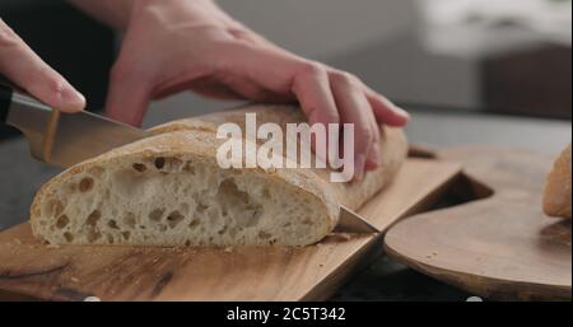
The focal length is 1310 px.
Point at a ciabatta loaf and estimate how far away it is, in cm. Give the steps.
Location: (199, 194)
Endpoints: (33, 204), (392, 176)
Size in the image = sqrt((392 - 33)^2 + (204 - 176)^2) = 360 px
True size: about 14.5 cm
Distance from the camera = focal length * true size / size in the image = 1310 * 14.5 / 360 = 52.8 cm
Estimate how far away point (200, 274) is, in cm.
50.3
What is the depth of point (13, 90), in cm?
52.0
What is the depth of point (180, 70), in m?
0.636
